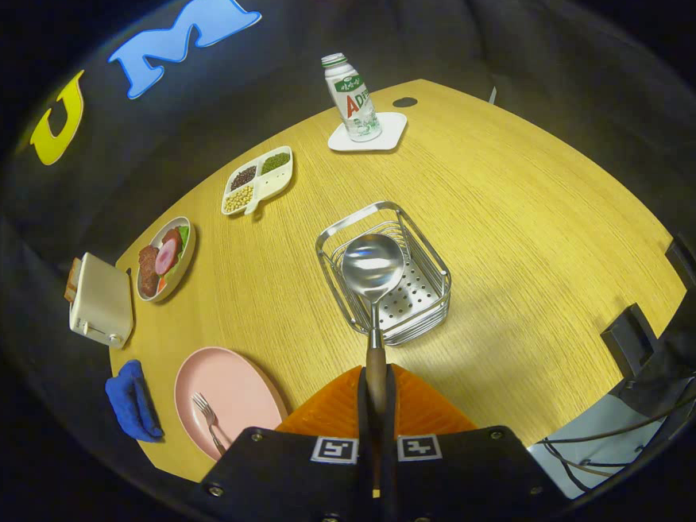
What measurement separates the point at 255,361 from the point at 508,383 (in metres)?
0.273

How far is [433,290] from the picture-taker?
0.239 metres

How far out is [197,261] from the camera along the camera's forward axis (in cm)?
40.7

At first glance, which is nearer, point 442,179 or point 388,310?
point 388,310

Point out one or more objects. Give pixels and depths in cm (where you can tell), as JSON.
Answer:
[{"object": "blue cloth", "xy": [133, 400]}, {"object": "fork", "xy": [208, 416], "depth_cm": 24.6}, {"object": "wire cutlery holder", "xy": [419, 248]}, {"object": "bottle", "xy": [351, 98], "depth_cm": 33.3}, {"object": "spoon", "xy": [373, 268], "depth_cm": 16.5}, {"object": "pink plate", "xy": [240, 387], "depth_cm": 25.3}]

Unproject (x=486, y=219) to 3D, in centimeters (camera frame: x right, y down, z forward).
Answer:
(15.5, -5.5, 26.1)

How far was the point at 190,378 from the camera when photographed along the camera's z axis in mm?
273

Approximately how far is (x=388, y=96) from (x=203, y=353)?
26.37 inches

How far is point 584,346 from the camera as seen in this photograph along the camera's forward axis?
0.525 feet

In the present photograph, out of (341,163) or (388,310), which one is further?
(341,163)

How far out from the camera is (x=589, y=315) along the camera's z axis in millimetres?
170

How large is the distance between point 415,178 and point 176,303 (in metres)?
0.445

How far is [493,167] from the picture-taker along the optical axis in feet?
0.959

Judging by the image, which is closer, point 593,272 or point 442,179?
point 593,272

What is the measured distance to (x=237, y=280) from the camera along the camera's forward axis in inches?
13.69

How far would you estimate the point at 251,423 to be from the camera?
0.754 ft

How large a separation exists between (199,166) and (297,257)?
0.475m

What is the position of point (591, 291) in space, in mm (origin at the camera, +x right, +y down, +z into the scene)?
(249, 36, 179)
